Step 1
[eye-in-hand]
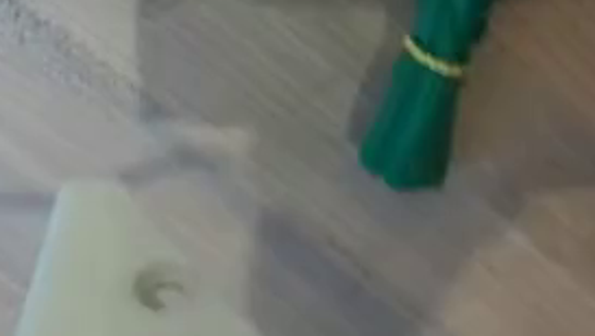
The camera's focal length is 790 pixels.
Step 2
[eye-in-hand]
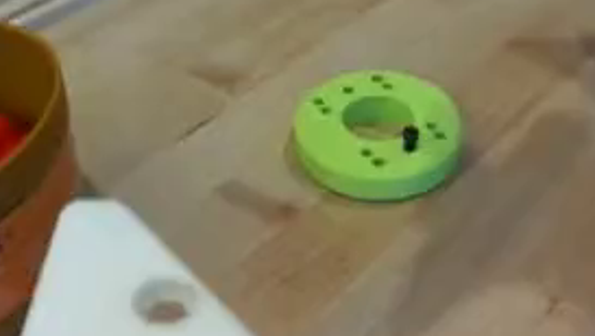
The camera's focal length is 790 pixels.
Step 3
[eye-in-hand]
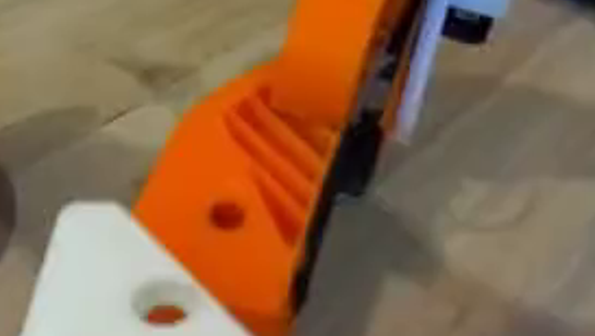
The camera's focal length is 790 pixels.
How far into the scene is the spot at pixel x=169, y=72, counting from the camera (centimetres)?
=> 47.3 centimeters
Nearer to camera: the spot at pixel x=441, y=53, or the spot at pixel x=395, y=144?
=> The spot at pixel x=395, y=144
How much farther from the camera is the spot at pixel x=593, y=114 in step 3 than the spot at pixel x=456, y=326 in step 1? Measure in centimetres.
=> 18.0 centimeters
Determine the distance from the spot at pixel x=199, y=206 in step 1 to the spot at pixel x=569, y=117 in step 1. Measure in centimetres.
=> 12.8 centimeters
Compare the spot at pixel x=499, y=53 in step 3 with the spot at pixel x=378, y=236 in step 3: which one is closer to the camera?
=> The spot at pixel x=378, y=236 in step 3
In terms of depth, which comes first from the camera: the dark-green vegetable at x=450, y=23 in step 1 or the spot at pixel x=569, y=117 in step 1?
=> The dark-green vegetable at x=450, y=23 in step 1
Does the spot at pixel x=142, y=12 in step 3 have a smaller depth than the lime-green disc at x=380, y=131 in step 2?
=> No
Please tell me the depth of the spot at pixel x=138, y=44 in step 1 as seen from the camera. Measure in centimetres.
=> 24.9 centimeters
